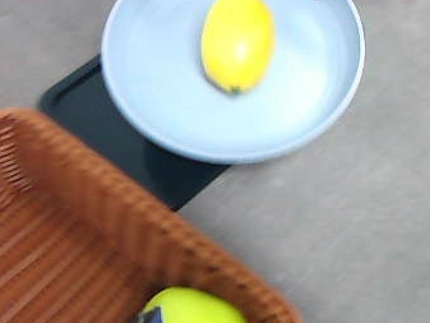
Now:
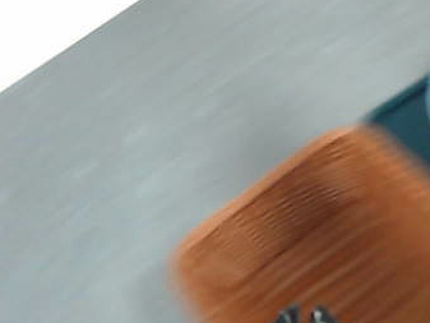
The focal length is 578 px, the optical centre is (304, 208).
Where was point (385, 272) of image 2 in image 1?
[73, 255]
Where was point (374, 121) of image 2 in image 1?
[53, 100]
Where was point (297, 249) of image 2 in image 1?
out of view
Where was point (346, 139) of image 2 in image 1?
[10, 120]
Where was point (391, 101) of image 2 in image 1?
[70, 78]
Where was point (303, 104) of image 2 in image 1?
out of view
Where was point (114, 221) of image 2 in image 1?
out of view
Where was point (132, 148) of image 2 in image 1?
out of view
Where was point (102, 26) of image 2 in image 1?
out of view
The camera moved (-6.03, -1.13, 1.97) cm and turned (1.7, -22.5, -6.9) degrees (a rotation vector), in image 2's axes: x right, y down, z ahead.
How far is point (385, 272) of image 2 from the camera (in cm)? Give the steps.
Match in image 1: (73, 255)
Lens distortion: small
Without the rotation = (73, 255) rotated by (-1.7, 22.5, 6.9) degrees = (306, 255)
Parallax in x = 306 - 385 = -79 px
Pixels from centre = 306 - 304 = 2 px
Depth = (focal length * move right - pixels from centre * move ahead) / parallax = (578 * (-6.03) - 2 * 1.97) / (-79) = (-3485.34 - 3.94) / (-79) = -3489.28 / (-79) = 44.2 cm
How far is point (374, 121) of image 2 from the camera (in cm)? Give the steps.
Match in image 1: (53, 100)
Lens distortion: small
Without the rotation = (53, 100) rotated by (-1.7, 22.5, 6.9) degrees = (307, 112)
Parallax in x = 307 - 374 = -67 px
Pixels from centre = 307 - 304 = 3 px
Depth = (focal length * move right - pixels from centre * move ahead) / parallax = (578 * (-6.03) - 3 * 1.97) / (-67) = (-3485.34 - 5.91) / (-67) = -3491.25 / (-67) = 52.1 cm
